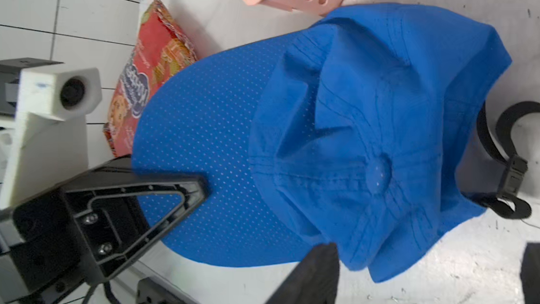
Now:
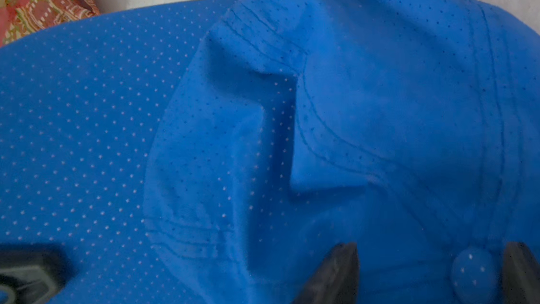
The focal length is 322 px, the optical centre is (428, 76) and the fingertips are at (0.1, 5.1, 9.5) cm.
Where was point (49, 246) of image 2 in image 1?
[201, 173]
